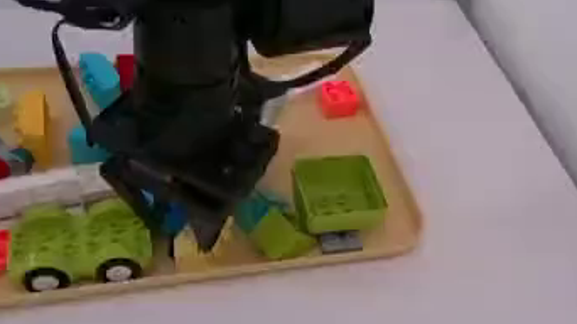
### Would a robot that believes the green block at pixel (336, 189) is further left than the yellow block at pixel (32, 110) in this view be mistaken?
Yes

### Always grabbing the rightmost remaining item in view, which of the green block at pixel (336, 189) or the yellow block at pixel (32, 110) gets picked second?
The yellow block

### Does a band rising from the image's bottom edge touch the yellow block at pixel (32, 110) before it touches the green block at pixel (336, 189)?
No

